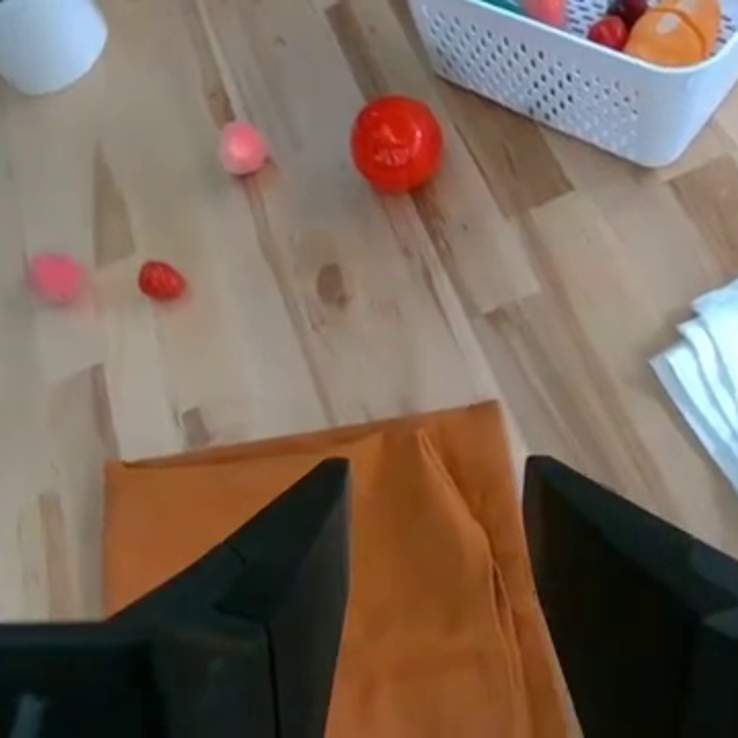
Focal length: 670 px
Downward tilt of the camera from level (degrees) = 64
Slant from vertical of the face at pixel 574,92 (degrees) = 5
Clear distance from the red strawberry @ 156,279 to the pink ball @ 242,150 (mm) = 74
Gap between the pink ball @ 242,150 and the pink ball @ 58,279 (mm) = 119
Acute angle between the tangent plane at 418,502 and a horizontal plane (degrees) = 15
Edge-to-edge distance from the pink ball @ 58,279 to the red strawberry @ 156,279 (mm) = 57
